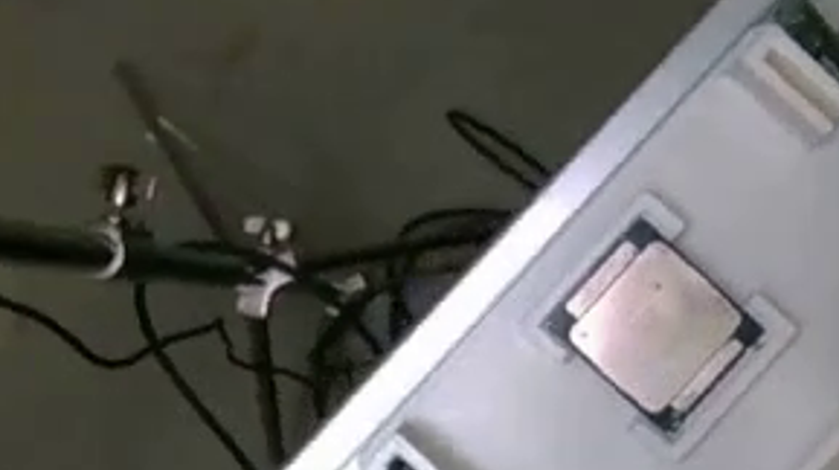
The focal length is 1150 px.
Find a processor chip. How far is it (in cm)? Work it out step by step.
Location: (640, 317)
Endpoints: (594, 271), (717, 385)
Size in the image = √((717 − 594)² + (385 − 271)²) = 168 px
True size ≈ 5.1 cm
Depth = focal length × true size ÷ size in the image = 1150 × 5.1 ÷ 168 = 34.9 cm
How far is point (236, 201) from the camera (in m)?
1.218
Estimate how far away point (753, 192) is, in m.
0.363
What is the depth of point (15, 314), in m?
1.215
